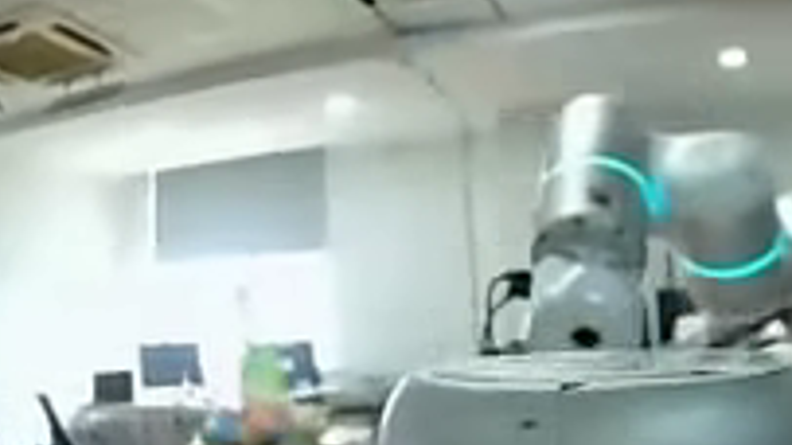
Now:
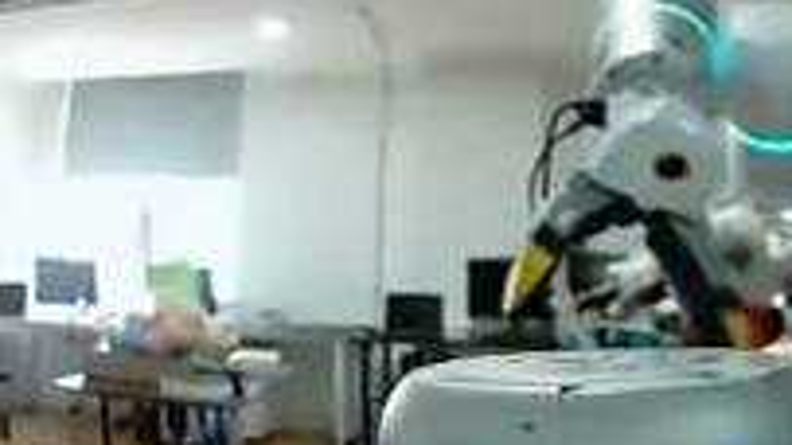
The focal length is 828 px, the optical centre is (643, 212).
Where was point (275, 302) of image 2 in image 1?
[376, 367]
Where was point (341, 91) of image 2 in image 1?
[420, 156]
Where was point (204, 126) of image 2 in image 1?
[290, 202]
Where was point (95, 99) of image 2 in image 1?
[179, 187]
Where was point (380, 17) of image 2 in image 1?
[445, 83]
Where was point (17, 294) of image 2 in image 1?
[124, 382]
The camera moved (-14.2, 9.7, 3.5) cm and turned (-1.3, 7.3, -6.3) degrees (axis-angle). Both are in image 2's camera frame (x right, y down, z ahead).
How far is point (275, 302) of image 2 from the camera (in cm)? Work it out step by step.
Same point in image 1: (376, 367)
Lens distortion: too large to triangulate
Depth by eye ≈ 466.0 cm
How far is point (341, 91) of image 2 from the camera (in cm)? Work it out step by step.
Same point in image 1: (420, 156)
Lens distortion: too large to triangulate
Depth by eye ≈ 485.9 cm
